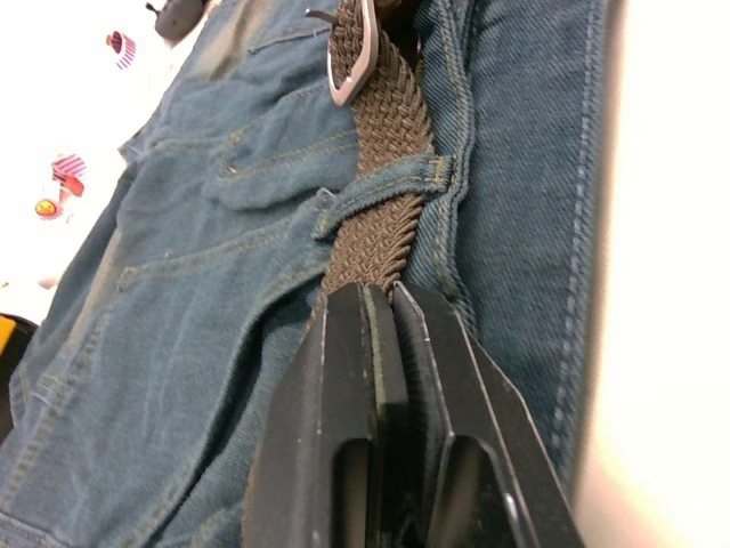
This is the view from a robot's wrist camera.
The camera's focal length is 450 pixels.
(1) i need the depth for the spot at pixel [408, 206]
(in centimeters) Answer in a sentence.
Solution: The spot at pixel [408, 206] appears at a camera distance of 12.4 cm.
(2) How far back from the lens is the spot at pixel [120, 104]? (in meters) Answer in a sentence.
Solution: The distance between the lens and the spot at pixel [120, 104] is 0.545 m.
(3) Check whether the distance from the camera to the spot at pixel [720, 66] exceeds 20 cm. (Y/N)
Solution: N
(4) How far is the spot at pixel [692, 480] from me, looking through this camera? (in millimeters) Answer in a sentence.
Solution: The camera sees the spot at pixel [692, 480] at a depth of 73 mm.
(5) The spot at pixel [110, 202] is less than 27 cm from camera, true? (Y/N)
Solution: N
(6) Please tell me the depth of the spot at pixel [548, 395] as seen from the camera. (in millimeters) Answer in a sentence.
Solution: Seen from the camera, the spot at pixel [548, 395] lies at a depth of 91 mm.
